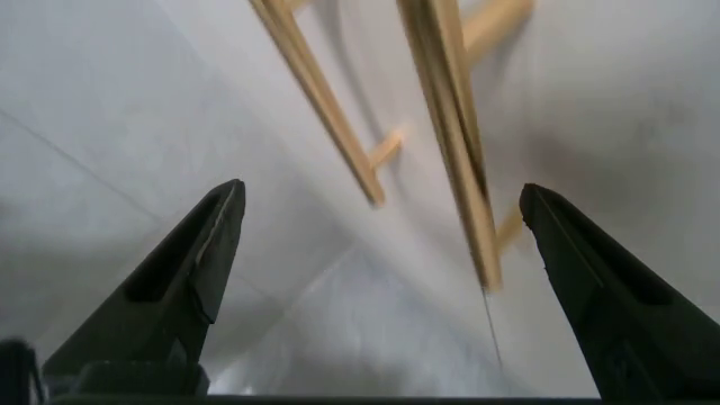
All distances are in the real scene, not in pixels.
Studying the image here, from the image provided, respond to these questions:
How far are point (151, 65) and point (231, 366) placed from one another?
2.211ft

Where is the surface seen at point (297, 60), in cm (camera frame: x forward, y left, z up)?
(13.9, 2.3, 5.3)

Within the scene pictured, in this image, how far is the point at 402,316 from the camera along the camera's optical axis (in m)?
0.756

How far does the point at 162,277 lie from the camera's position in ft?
0.291

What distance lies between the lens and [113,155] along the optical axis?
482 millimetres

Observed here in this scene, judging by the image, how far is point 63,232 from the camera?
1.645 feet

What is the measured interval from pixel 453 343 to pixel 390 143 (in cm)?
59.4

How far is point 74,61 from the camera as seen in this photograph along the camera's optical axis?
407 mm

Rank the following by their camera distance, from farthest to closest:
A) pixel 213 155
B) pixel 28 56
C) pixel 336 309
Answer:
pixel 336 309
pixel 213 155
pixel 28 56

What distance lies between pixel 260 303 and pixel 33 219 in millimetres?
426

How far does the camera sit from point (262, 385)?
2.630 feet

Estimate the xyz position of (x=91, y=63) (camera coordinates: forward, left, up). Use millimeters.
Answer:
(415, 302, 155)

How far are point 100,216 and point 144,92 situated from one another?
0.634 ft

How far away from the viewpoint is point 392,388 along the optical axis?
0.695 metres

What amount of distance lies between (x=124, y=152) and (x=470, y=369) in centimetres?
65.1

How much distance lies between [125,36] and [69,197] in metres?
0.225

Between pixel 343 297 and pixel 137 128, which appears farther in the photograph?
pixel 343 297

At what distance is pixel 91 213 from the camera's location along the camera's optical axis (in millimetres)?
508

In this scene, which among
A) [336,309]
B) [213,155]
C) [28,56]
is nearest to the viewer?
[28,56]

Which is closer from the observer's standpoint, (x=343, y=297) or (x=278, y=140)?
(x=278, y=140)

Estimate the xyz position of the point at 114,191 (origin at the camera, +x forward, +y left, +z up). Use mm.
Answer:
(509, 338, 12)

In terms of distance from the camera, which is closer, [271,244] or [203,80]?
[203,80]

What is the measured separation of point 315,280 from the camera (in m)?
0.860
